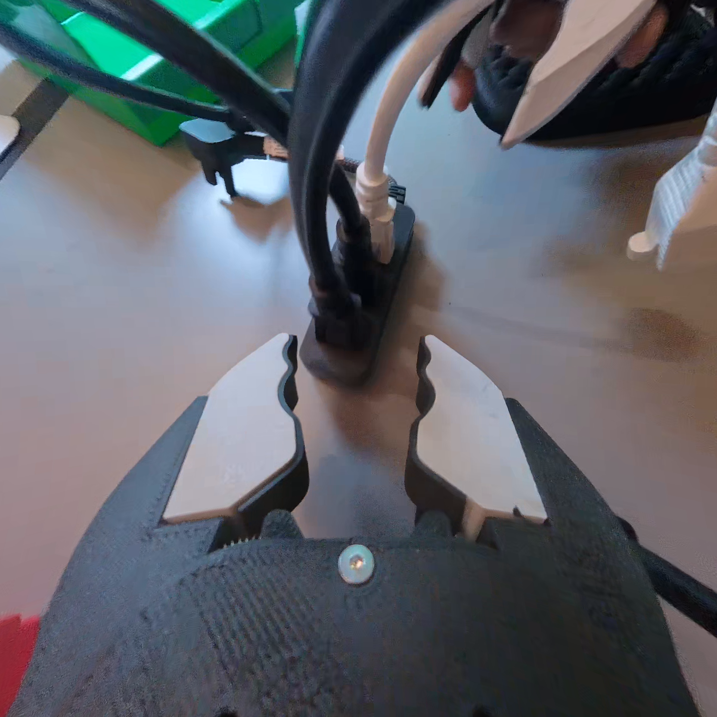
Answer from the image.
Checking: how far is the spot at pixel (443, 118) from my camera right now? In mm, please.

The depth is 248 millimeters.

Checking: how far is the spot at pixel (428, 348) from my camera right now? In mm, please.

The depth is 115 millimeters.

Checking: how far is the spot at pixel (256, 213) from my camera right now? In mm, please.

The depth is 230 millimeters.

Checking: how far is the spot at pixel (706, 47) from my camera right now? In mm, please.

The depth is 219 millimeters.

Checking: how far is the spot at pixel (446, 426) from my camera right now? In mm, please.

The depth is 82 millimeters.

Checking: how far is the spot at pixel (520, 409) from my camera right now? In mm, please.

The depth is 87 millimeters.

